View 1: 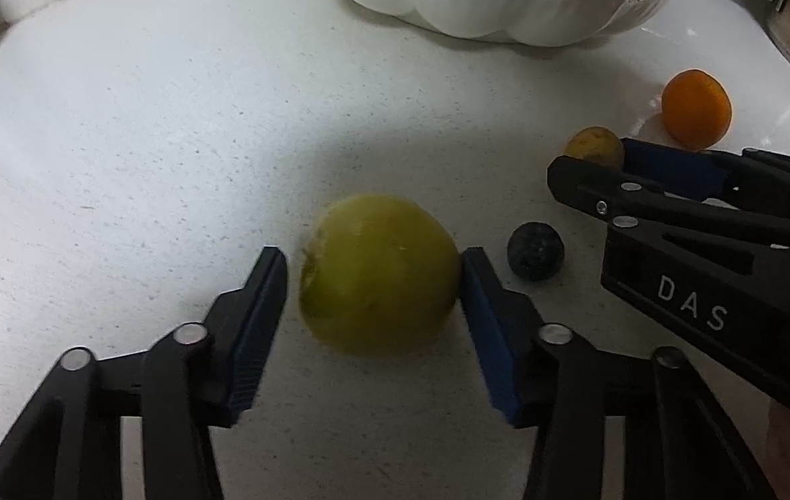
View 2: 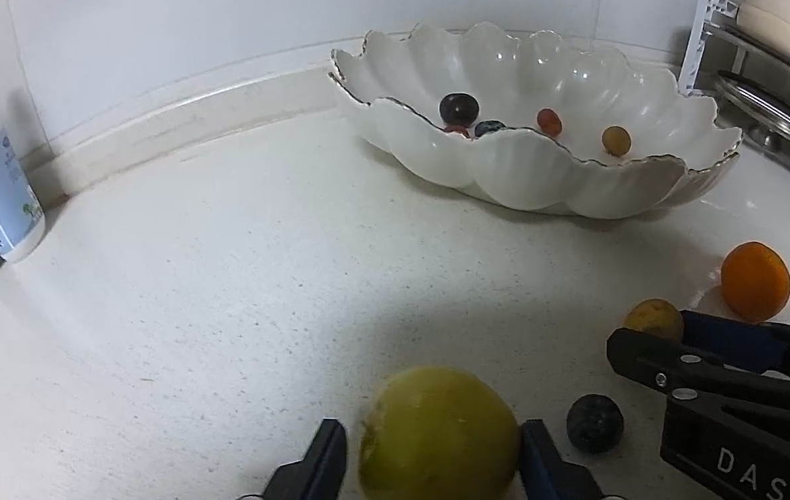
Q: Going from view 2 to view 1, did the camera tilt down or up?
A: down
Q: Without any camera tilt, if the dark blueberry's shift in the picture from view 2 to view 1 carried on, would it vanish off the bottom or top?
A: top
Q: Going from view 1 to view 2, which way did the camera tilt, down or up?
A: up
